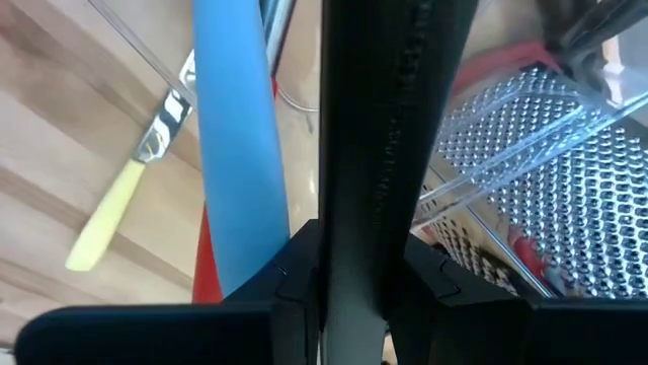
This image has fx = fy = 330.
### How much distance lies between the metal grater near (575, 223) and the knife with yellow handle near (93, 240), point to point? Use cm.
28 cm

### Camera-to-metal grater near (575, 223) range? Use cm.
12 cm

